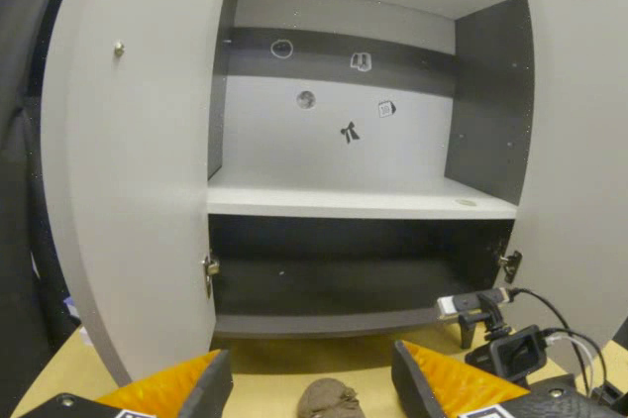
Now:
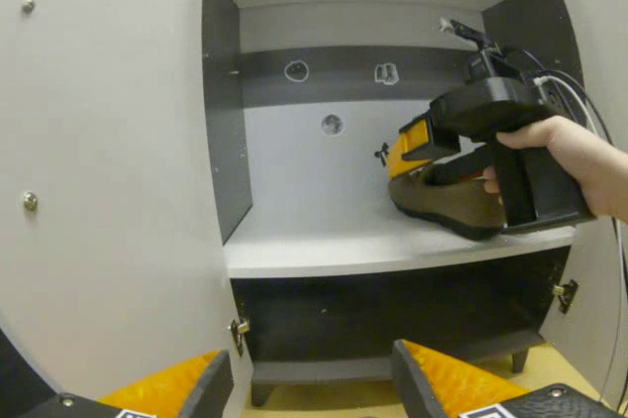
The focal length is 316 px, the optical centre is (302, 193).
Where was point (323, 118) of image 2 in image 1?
[299, 93]
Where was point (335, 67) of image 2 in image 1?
[316, 50]
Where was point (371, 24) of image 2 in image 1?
[355, 17]
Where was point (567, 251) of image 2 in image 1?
[511, 224]
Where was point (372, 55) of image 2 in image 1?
[351, 44]
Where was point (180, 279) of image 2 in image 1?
[181, 192]
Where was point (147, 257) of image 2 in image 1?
[166, 155]
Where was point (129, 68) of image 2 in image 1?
[185, 3]
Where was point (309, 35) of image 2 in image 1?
[299, 19]
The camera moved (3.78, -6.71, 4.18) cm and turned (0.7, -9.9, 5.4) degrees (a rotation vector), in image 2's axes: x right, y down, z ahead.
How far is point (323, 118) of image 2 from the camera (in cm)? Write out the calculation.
In image 1: (299, 93)
Lens distortion: too large to triangulate
Depth: about 54.0 cm
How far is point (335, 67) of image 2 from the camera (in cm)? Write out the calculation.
In image 1: (316, 50)
Lens distortion: too large to triangulate
Depth: about 51.9 cm
